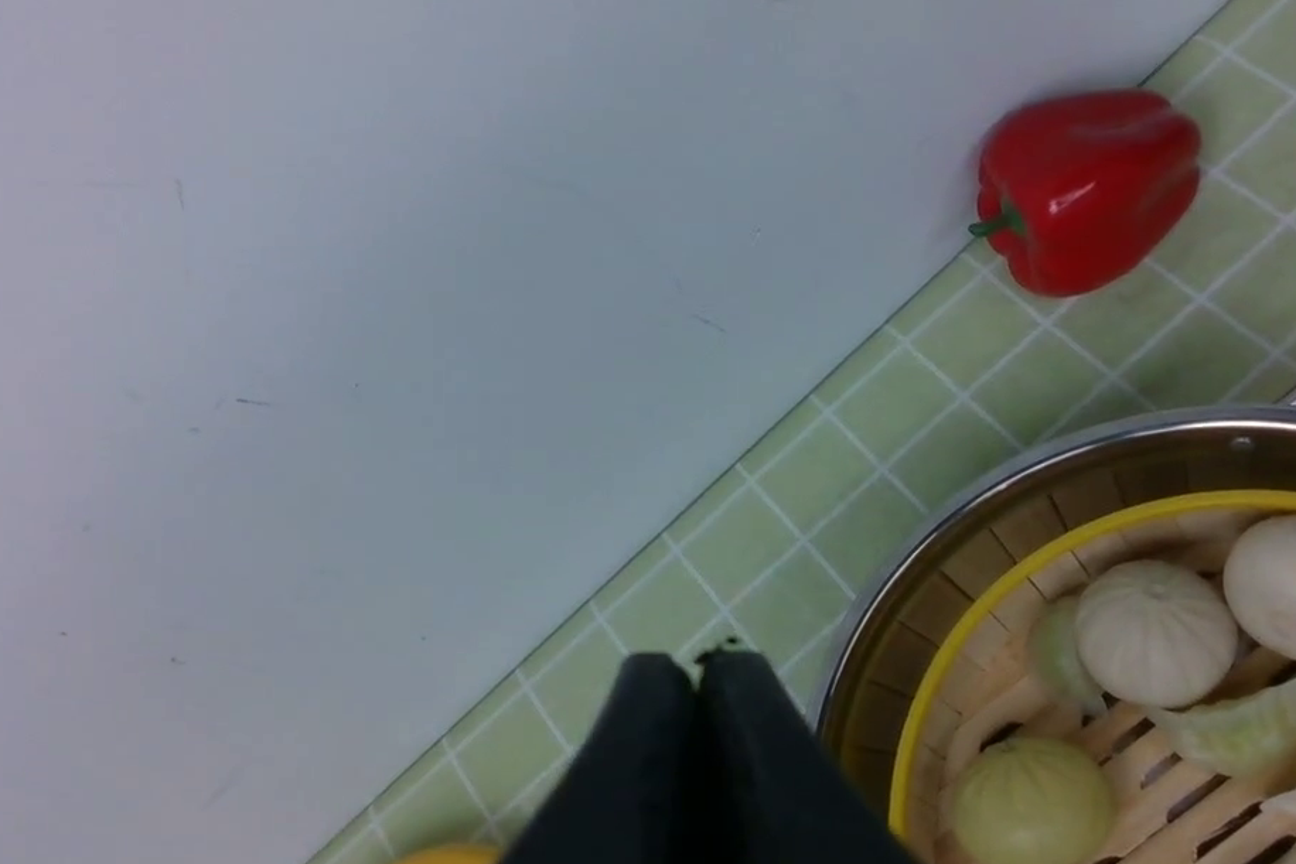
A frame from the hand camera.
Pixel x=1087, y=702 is 4.3cm above the table.
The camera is 50.2cm above the table.
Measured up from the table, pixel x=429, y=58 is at 30.0cm.
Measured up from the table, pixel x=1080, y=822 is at 5.1cm.
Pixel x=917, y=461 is 0.0cm above the table.
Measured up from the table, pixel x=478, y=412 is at 18.1cm.
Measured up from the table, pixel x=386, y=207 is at 27.3cm.
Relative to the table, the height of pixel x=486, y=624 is 7.0cm.
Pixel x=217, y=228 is 30.6cm above the table.
